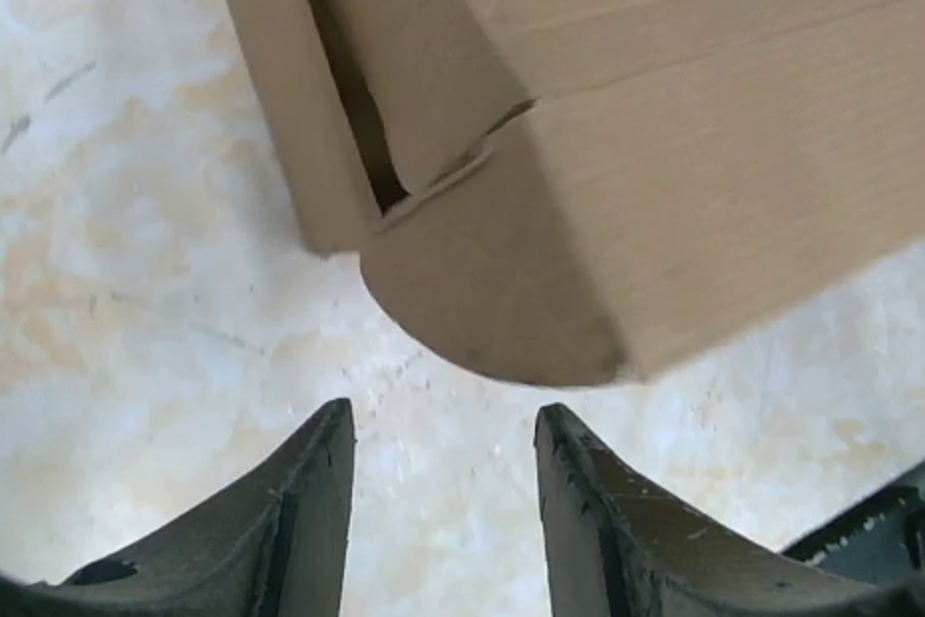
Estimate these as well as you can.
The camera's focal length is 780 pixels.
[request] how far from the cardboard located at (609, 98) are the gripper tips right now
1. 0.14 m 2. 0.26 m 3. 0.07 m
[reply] 3
